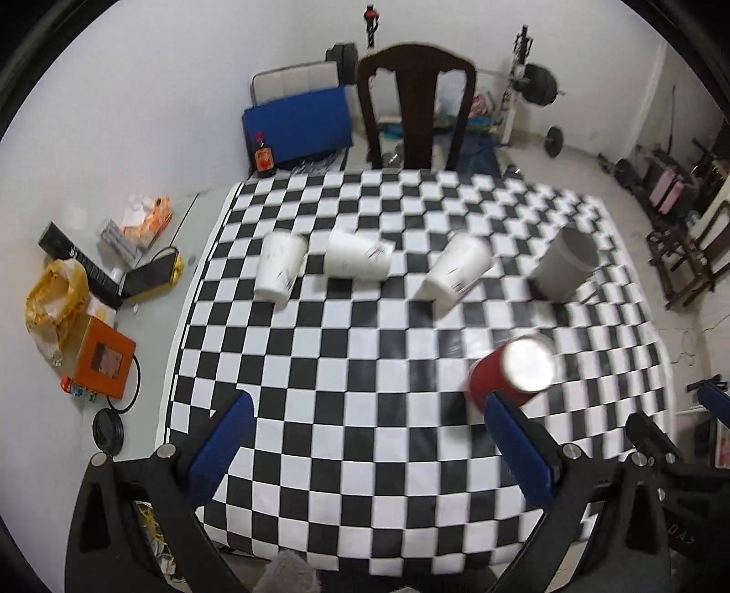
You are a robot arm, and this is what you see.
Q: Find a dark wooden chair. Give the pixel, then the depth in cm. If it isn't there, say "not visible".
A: (415, 105), 79 cm
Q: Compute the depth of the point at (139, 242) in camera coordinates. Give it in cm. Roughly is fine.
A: I'd say 47 cm.
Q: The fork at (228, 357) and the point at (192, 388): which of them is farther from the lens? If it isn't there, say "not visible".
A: not visible
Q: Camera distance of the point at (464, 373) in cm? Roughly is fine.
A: I'd estimate 35 cm.
